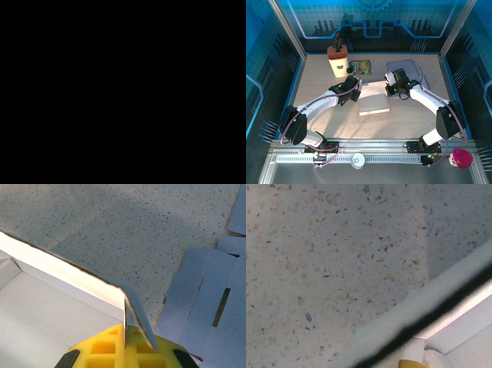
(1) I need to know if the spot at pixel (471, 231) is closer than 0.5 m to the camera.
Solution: Yep.
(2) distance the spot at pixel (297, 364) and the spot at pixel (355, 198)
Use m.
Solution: The distance is about 0.105 m.
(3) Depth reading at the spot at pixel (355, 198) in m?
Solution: I'd estimate 0.210 m.
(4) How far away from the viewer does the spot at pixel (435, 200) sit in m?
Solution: It's about 0.202 m away.
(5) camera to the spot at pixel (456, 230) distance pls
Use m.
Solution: Roughly 0.199 m.
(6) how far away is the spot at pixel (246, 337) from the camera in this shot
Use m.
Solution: I'd estimate 0.216 m.
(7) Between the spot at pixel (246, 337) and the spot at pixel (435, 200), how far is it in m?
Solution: That's roughly 0.142 m.
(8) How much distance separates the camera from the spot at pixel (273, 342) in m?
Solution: Depth: 0.213 m.
